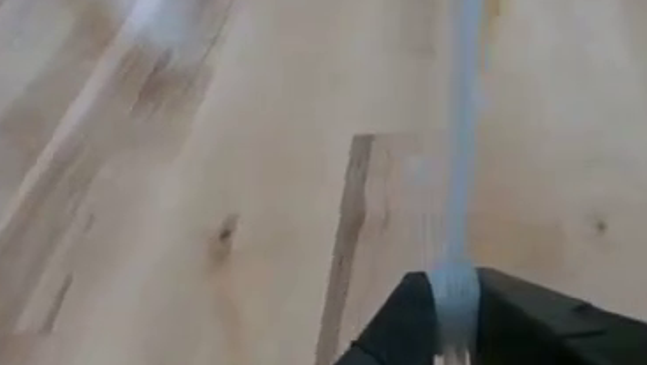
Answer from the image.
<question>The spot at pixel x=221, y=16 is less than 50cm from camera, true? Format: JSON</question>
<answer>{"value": true}</answer>
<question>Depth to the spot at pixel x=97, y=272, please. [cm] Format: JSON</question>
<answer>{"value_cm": 26}</answer>
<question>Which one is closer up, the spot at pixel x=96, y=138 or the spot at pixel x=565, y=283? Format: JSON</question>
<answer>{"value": "spot at pixel x=565, y=283"}</answer>
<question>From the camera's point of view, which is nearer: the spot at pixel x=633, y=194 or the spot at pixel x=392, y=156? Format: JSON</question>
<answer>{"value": "spot at pixel x=633, y=194"}</answer>
